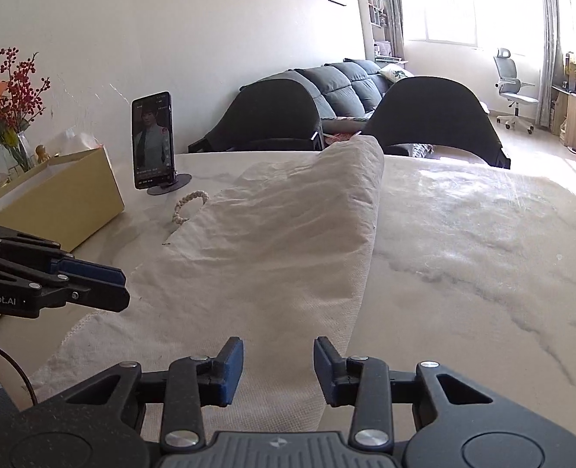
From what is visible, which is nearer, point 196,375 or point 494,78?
point 196,375

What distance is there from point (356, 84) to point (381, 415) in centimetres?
277.5

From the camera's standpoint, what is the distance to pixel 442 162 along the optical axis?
487 millimetres

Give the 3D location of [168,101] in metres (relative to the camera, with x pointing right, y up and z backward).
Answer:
(-0.200, 0.231, -0.495)

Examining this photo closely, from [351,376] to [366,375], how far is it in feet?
0.042

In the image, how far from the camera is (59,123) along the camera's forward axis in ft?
2.418

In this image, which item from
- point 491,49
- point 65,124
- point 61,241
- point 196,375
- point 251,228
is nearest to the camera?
point 196,375

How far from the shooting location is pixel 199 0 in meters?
1.118

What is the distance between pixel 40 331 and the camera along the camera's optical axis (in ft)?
0.874

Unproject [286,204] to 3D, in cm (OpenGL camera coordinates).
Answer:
(-0.2, 3.2, -34.9)

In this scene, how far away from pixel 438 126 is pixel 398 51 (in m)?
4.036

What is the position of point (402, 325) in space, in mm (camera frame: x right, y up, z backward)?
(87, -68, -227)

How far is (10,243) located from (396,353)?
0.296m

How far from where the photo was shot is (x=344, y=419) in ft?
0.558

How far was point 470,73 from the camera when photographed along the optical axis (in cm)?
376.5

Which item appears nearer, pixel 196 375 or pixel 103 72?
pixel 196 375

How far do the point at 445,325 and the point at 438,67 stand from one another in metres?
5.037

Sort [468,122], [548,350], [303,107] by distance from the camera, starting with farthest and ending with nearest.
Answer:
[303,107] > [468,122] > [548,350]

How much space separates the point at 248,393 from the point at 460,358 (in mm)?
147

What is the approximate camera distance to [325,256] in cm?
26.2

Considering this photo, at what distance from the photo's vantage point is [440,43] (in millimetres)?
3781

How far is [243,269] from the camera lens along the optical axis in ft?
0.974

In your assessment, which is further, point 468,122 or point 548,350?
point 468,122
